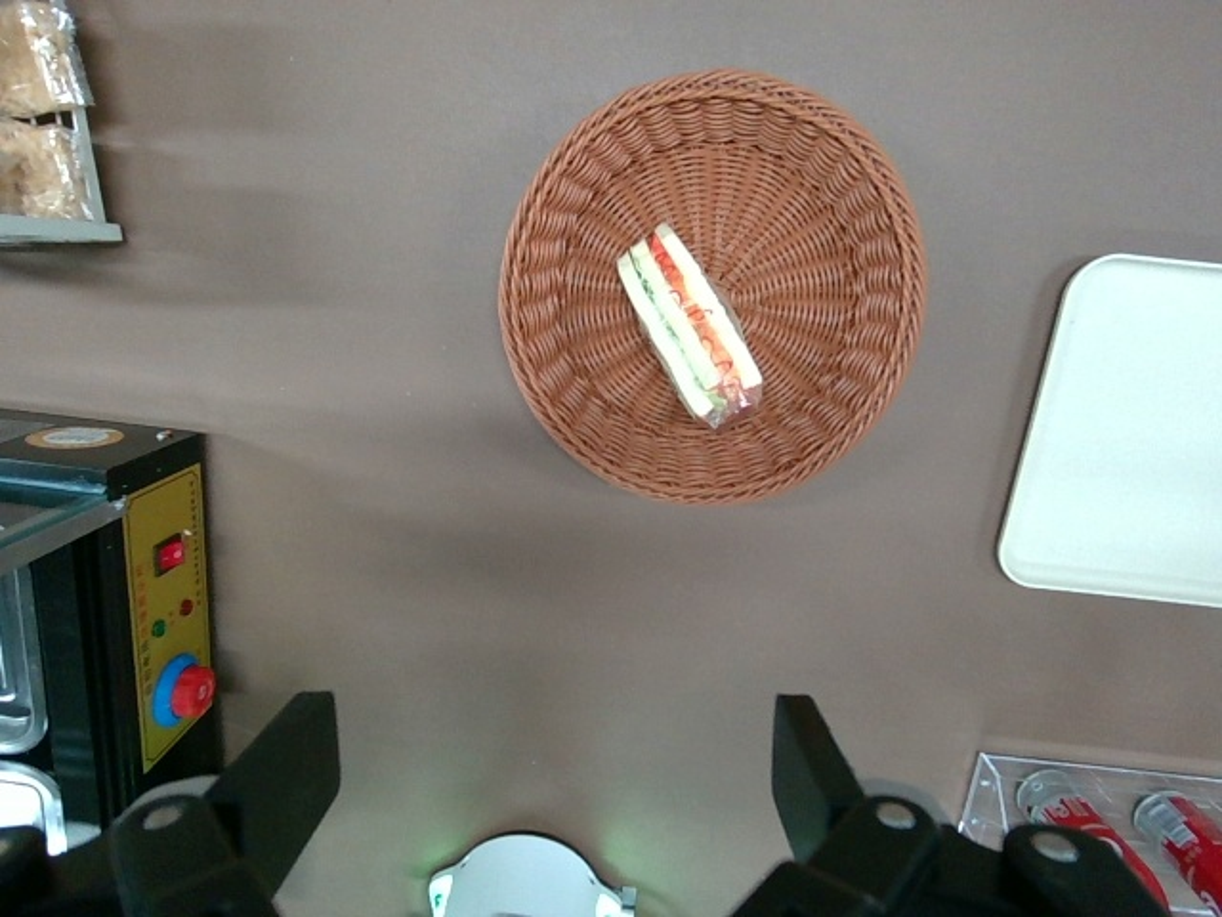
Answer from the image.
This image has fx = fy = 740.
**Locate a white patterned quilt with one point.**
not in view

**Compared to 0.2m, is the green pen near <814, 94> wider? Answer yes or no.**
not in this picture

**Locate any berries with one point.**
not visible

**Give the pixel coordinates of any basket.**
<841, 211>

